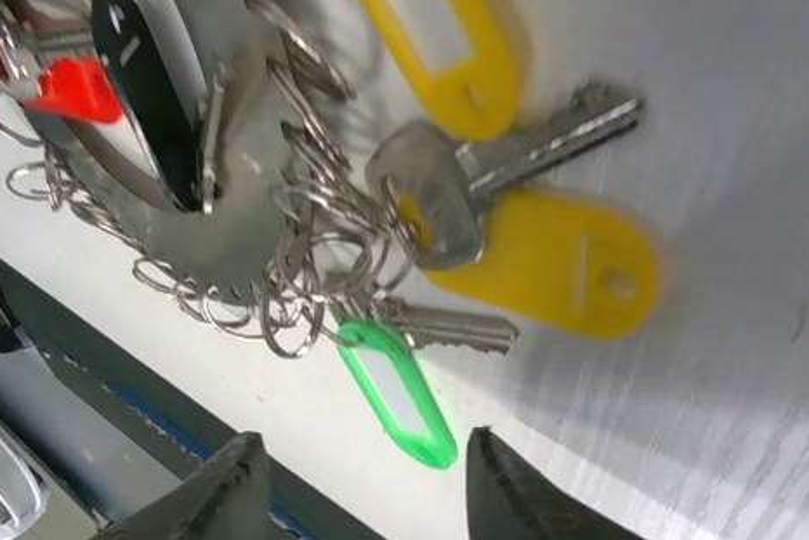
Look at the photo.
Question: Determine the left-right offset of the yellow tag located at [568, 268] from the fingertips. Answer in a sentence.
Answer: The left-right offset of the yellow tag located at [568, 268] with respect to the end effector is 3.3 cm to the right.

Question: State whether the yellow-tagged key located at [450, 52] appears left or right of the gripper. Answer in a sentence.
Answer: With the gripper as reference, the yellow-tagged key located at [450, 52] sits to the right.

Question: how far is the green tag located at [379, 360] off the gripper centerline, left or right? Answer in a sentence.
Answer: The left/right displacement of the green tag located at [379, 360] relative to the tool tip is 0.3 cm to the right.

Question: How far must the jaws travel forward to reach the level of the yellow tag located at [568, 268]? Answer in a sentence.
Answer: Depth-wise, along the approach, the yellow tag located at [568, 268] lies in front of the fingers by 0.6 cm.

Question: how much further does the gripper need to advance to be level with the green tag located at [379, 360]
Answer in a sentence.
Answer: The fingertips would draw even with the green tag located at [379, 360] after a forward move of 3.0 cm.

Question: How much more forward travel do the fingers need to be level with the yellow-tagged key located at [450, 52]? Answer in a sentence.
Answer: The forward offset of the yellow-tagged key located at [450, 52] from the gripper's fingertips along the gripper's axis is 2.1 cm.

